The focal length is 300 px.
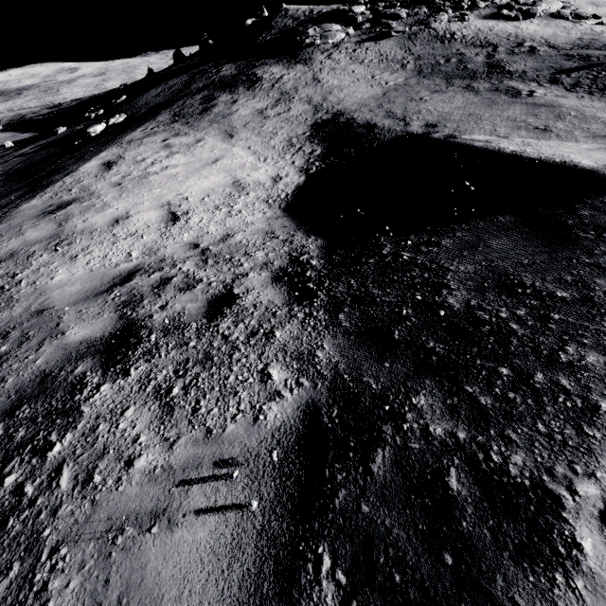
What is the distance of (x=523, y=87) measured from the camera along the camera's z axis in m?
10.7

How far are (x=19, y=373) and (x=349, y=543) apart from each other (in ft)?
11.5

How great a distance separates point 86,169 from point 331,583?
35.7 ft

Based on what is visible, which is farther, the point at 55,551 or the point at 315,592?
the point at 55,551

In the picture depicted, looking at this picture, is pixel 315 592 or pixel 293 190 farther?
pixel 293 190

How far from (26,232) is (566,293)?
868 centimetres

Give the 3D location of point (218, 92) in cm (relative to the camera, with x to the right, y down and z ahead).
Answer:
(-420, -1044, 1502)

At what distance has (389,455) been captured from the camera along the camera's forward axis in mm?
1932

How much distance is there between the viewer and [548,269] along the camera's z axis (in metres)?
3.04

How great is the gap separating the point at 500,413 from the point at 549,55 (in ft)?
60.7

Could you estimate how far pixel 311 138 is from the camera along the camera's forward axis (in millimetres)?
10328

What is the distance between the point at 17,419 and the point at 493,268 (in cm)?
478

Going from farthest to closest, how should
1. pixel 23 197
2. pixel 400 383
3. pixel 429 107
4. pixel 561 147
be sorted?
pixel 429 107 → pixel 23 197 → pixel 561 147 → pixel 400 383

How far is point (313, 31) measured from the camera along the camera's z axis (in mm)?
19844

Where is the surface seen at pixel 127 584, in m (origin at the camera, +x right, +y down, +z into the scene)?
(-0.90, 1.44, 1.55)

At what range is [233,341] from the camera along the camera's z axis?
3137 mm

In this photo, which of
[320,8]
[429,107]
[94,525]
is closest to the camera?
[94,525]

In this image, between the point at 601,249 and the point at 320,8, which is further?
the point at 320,8

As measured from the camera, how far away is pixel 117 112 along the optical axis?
60.2 feet

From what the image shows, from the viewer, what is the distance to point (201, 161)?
9.01 metres

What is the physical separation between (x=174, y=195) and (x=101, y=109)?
21885 mm

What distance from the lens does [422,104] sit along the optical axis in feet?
35.9

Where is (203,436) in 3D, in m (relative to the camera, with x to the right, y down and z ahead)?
(-0.73, 0.98, 2.21)
